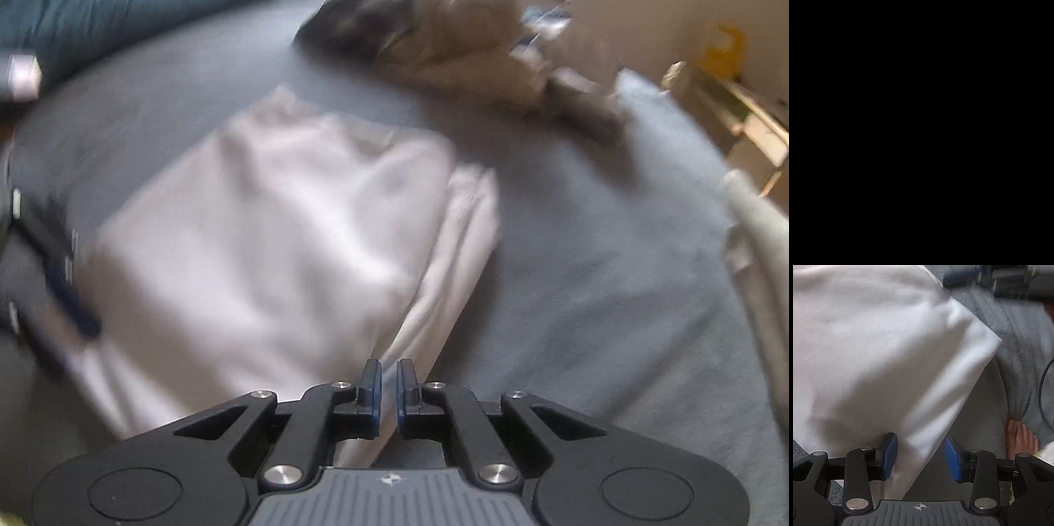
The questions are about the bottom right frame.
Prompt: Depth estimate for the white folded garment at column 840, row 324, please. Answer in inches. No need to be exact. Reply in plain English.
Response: The white folded garment at column 840, row 324 has a depth from the camera of 6 in.

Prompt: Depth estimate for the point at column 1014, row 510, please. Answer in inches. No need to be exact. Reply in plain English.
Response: The point at column 1014, row 510 has a depth from the camera of 2 in.

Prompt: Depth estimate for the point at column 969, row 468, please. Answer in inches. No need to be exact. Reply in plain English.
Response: The point at column 969, row 468 has a depth from the camera of 4 in.

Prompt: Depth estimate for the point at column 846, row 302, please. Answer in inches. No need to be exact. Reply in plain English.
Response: The point at column 846, row 302 has a depth from the camera of 6 in.

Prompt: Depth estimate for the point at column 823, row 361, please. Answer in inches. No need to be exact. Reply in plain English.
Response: The point at column 823, row 361 has a depth from the camera of 5 in.

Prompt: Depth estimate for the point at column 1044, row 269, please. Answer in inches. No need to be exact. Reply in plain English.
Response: The point at column 1044, row 269 has a depth from the camera of 7 in.

